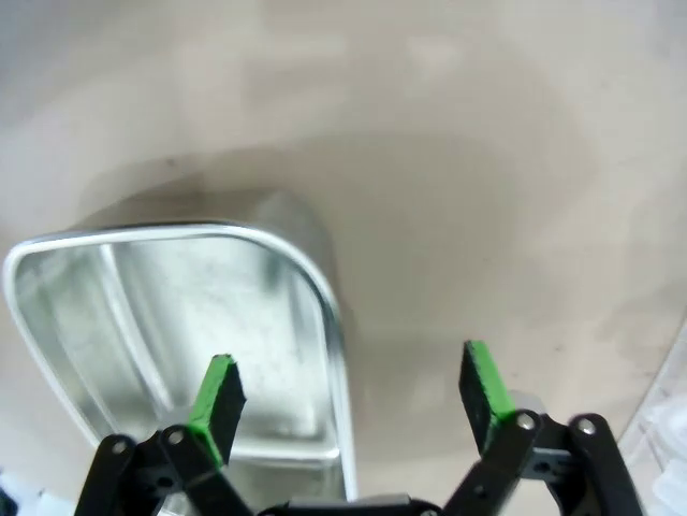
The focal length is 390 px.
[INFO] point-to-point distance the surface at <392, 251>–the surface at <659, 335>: 16.7 cm
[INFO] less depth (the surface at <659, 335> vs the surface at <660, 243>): The surface at <660, 243>
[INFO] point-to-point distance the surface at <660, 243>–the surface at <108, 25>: 25.5 cm
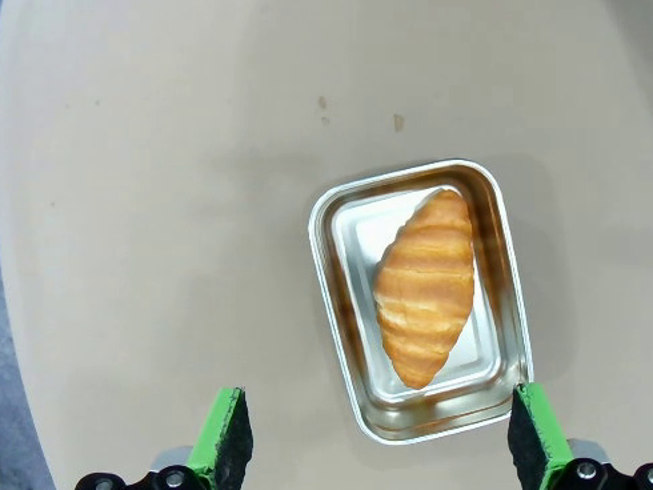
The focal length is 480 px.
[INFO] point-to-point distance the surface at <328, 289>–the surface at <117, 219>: 18.3 cm
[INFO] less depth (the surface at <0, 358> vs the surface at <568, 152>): The surface at <568, 152>
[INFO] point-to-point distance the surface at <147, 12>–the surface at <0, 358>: 146.9 cm
